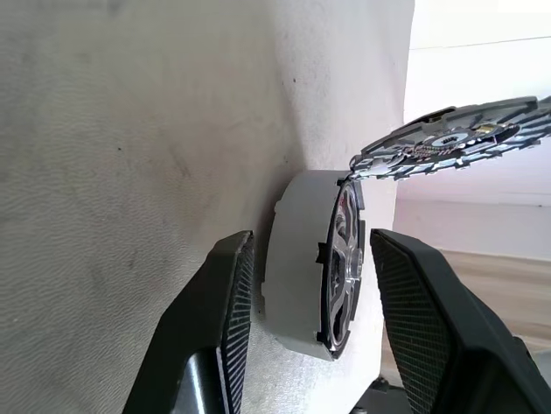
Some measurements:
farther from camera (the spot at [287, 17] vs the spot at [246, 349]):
The spot at [287, 17].
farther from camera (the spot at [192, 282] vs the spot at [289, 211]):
The spot at [289, 211].
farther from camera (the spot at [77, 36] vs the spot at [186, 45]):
The spot at [186, 45].
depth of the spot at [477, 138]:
139 mm.
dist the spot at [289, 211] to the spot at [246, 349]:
74 mm.
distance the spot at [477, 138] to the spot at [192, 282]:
125 mm.
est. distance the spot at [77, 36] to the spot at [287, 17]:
120 mm.
